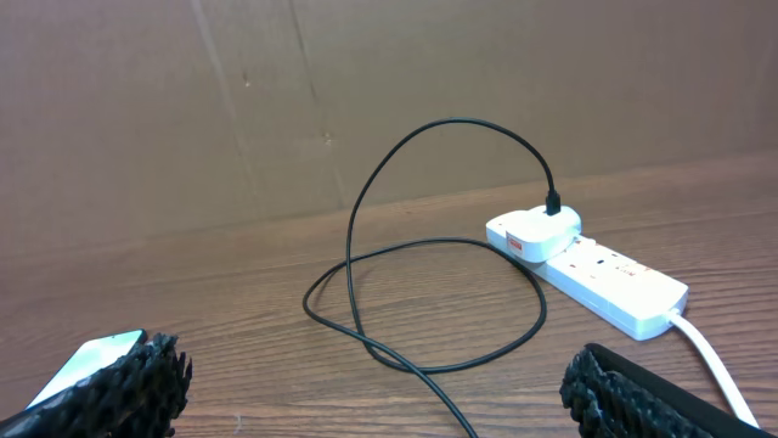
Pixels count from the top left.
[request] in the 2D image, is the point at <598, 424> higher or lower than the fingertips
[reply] lower
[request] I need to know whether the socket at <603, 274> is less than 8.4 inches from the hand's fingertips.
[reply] nope
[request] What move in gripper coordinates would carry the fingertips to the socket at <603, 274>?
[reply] 7.5 inches to the right, 4.7 inches down, 8.9 inches forward
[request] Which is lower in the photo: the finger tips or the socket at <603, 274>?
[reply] the finger tips
